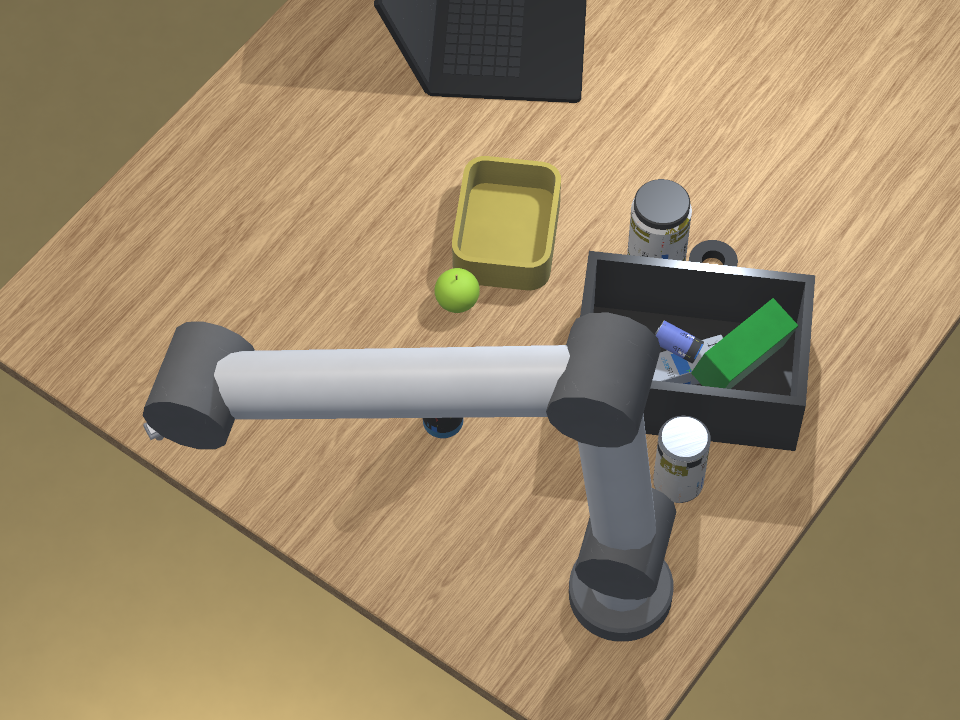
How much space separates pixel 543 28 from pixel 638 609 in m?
0.95

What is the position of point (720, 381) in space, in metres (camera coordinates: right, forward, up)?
(0.312, 2.935, -0.028)

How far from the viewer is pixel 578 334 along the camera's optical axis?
2427mm

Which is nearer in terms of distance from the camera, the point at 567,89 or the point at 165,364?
the point at 165,364

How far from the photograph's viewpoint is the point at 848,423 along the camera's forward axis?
3003mm

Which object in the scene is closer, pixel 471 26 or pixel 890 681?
pixel 471 26

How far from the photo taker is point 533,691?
2811mm

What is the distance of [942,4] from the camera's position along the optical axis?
336.8 centimetres

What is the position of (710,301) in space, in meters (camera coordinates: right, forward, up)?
(0.310, 3.047, 0.079)

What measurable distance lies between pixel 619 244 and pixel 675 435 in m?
0.40

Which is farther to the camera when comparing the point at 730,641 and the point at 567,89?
the point at 730,641

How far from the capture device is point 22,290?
3.12 m

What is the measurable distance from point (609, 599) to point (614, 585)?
80mm

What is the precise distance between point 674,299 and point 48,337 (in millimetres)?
852

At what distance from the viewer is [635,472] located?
2544mm

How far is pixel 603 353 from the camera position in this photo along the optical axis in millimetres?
2396

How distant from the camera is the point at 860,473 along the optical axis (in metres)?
3.75
